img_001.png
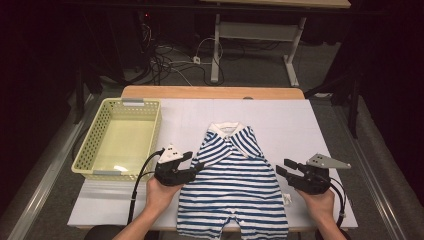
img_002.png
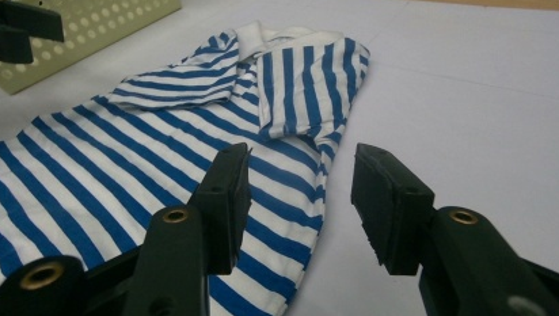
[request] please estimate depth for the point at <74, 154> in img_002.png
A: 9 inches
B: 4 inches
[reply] A
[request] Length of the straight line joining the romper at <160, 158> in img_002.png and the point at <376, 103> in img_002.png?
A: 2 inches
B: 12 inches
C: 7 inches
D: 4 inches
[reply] C
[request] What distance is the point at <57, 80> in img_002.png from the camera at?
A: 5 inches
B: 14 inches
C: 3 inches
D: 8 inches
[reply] B
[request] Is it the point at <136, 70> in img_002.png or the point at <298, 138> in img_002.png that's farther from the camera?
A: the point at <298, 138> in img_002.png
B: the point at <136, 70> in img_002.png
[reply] B
